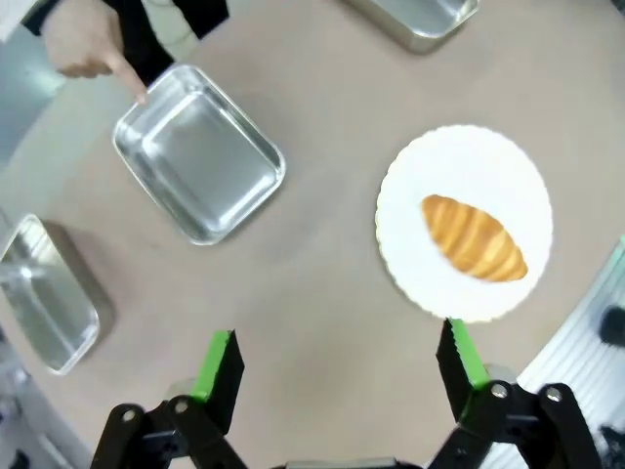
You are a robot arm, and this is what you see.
Depth estimate for the surface at 61,451, please. In mm, please. Answer: 1080
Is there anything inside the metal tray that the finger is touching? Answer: No, that tray is empty.
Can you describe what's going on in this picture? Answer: A two-fingered gripper with green pads faces a beige surface holding shiny metal trays and a white plate with a croissant on it. At the upper left, a person's hand is pointing at one of the trays.
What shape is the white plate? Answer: Round with a scalloped edge
